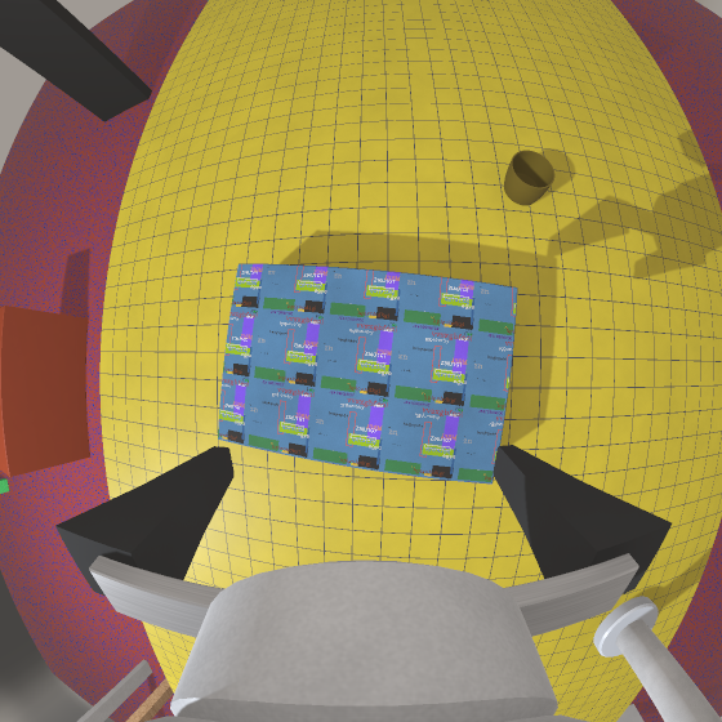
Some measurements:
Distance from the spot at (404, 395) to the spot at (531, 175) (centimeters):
24.3cm
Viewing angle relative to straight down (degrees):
8°
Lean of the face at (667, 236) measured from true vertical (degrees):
90°
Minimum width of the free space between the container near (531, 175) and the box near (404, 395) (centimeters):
9.6cm
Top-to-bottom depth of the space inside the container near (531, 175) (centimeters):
3.5cm
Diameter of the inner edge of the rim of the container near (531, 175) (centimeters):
3.9cm
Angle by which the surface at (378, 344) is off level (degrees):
0°
